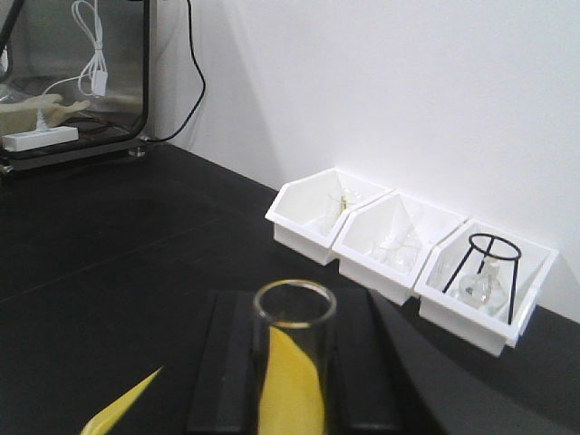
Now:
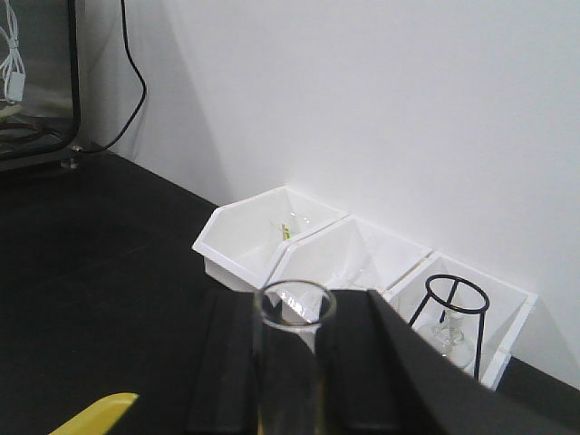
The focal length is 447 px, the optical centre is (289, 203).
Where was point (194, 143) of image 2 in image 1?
[249, 132]
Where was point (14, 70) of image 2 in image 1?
[98, 68]
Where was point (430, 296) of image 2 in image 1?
[473, 249]
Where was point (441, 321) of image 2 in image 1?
[479, 272]
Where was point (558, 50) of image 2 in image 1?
[576, 48]
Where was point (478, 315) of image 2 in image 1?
[512, 263]
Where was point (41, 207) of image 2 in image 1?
[124, 187]
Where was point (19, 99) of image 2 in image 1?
[102, 94]
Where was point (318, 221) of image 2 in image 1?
[366, 196]
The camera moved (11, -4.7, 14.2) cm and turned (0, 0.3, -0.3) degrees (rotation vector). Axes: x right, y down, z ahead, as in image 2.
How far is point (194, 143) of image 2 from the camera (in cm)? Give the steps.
Match in image 1: (249, 132)
Lens distortion: small
Corrected for the turn = (249, 132) rotated by (0, -0.3, 0.3) degrees = (247, 132)
Shift in x = 247 - 194 = 53 px
Pixels from centre = 247 - 289 = -42 px
Depth = (focal length * move right - pixels from centre * move ahead) / shift = (447 * 11 - (-42) * 14.2) / 53 = (4917 - (-596.4)) / 53 = 5513.4 / 53 = 104.0 cm
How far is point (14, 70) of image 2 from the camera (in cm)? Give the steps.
Match in image 1: (98, 68)
Lens distortion: small
Corrected for the turn = (98, 68) rotated by (0, -0.3, 0.3) degrees = (96, 67)
Shift in x = 96 - 14 = 82 px
Pixels from centre = 96 - 289 = -193 px
Depth = (focal length * move right - pixels from centre * move ahead) / shift = (447 * 11 - (-193) * 14.2) / 82 = (4917 - (-2740.6)) / 82 = 7657.6 / 82 = 93.4 cm
